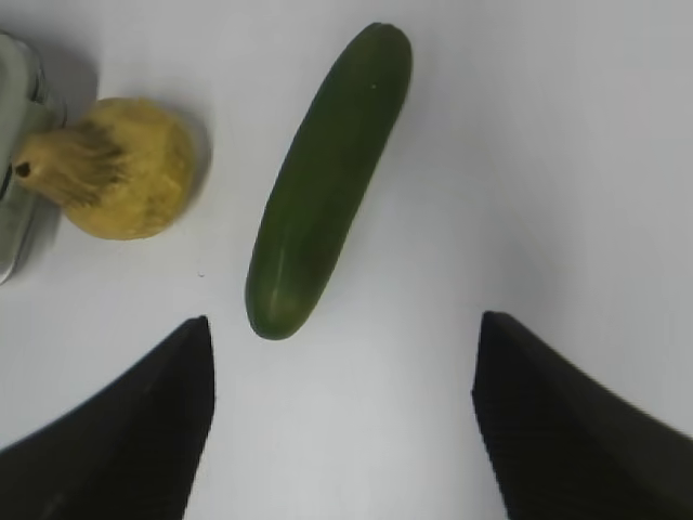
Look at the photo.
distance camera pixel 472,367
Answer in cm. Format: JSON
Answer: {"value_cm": 29.4}
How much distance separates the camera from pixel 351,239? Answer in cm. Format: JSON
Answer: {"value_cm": 30.7}
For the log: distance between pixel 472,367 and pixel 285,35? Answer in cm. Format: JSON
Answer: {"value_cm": 22.4}
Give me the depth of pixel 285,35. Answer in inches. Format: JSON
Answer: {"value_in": 12.7}
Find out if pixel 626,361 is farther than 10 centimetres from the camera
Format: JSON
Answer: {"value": true}
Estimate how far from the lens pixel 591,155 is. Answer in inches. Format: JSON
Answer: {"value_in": 11.8}
